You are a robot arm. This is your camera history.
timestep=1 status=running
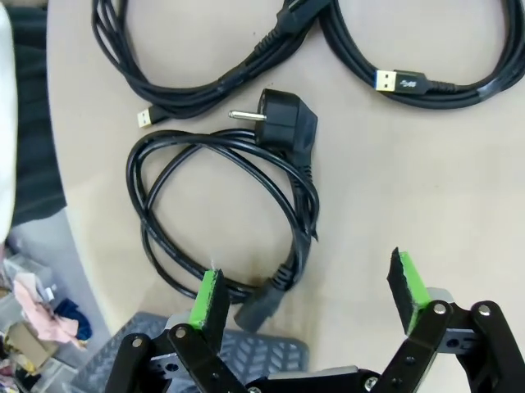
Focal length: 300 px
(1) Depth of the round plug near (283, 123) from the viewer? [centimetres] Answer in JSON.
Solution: {"estimate_cm": 17.0}
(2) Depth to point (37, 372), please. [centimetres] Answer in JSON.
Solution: {"estimate_cm": 210.2}
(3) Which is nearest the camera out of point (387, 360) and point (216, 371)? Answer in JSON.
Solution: {"estimate": "point (216, 371)"}
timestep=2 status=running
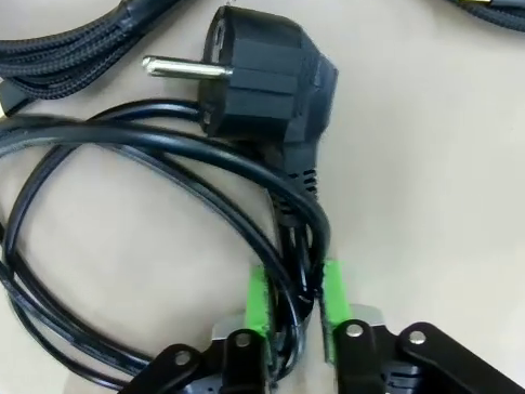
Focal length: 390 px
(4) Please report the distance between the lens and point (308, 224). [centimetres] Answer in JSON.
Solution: {"estimate_cm": 13.2}
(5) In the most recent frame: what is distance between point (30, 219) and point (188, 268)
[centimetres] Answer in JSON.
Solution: {"estimate_cm": 7.5}
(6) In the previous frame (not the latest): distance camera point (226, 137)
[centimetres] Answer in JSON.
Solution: {"estimate_cm": 18.4}
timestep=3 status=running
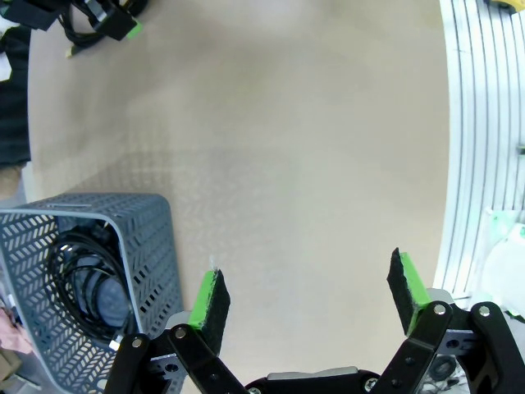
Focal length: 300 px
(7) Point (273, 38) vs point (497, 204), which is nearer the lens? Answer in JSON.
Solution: {"estimate": "point (273, 38)"}
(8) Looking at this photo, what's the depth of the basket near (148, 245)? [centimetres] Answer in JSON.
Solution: {"estimate_cm": 29.4}
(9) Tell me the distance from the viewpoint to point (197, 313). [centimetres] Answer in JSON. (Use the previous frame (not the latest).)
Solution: {"estimate_cm": 16.9}
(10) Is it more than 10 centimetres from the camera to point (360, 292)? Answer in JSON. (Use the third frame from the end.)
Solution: {"estimate": true}
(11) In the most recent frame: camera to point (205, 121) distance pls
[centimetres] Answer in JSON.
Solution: {"estimate_cm": 32.9}
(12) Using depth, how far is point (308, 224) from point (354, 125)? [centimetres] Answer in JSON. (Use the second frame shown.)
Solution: {"estimate_cm": 3.8}
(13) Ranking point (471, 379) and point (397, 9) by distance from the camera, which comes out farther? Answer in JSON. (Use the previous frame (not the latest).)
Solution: {"estimate": "point (397, 9)"}
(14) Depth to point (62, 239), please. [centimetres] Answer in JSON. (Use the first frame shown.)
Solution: {"estimate_cm": 166.0}
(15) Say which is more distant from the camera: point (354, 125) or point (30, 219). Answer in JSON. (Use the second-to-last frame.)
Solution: {"estimate": "point (30, 219)"}
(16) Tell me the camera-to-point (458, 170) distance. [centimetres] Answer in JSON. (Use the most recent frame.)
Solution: {"estimate_cm": 44.1}
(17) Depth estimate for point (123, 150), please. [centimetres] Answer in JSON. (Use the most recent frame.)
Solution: {"estimate_cm": 34.8}
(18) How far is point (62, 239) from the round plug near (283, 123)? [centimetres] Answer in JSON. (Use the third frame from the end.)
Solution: {"estimate_cm": 203.9}
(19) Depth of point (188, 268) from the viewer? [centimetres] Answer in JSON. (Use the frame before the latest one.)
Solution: {"estimate_cm": 15.9}
